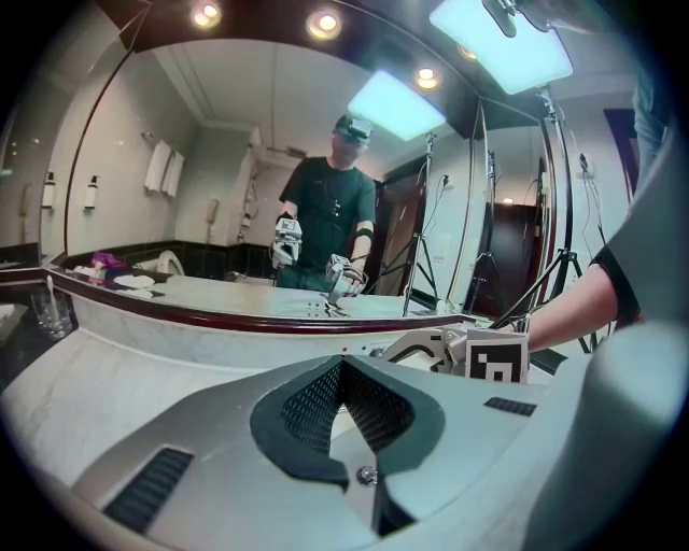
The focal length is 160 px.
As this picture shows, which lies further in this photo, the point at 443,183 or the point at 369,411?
the point at 443,183

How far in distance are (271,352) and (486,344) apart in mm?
352

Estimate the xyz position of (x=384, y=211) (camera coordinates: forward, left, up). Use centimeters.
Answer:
(198.4, -57.0, 81.5)

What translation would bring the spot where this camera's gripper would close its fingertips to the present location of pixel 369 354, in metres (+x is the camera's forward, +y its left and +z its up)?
(0.288, -0.068, -0.158)

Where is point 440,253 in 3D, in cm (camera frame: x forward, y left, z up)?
(95.7, -65.2, 13.6)

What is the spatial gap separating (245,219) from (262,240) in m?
0.366

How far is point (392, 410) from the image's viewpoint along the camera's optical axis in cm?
6.1

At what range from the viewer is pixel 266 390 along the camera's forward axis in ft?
0.213

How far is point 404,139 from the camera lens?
76.1cm

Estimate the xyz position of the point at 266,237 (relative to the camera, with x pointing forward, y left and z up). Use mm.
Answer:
(2129, 1039, 519)

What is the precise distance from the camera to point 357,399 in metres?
0.085

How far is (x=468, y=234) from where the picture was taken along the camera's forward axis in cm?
79.2

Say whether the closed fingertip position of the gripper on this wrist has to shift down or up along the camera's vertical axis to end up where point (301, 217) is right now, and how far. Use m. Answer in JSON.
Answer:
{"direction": "up", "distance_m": 0.363}

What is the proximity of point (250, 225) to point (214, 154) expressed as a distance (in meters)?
1.002

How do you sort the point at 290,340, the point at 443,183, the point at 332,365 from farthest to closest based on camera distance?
the point at 443,183
the point at 290,340
the point at 332,365

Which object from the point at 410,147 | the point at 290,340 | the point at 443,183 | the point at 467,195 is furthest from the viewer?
the point at 410,147

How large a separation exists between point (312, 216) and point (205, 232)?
1250 mm

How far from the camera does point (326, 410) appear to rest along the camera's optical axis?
0.265 feet

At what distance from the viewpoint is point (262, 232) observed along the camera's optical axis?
2.087 metres

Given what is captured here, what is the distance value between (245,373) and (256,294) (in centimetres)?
52.4

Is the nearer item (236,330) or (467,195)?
(236,330)

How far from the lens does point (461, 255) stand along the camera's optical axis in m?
0.829

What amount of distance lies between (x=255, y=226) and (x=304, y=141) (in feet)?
4.087

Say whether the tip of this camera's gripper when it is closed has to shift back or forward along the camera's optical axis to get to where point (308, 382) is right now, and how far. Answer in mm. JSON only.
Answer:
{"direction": "back", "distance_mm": 36}

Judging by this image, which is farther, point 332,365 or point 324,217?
point 324,217

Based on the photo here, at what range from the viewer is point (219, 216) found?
131.1 centimetres

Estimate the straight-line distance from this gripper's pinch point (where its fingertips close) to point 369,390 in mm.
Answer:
35
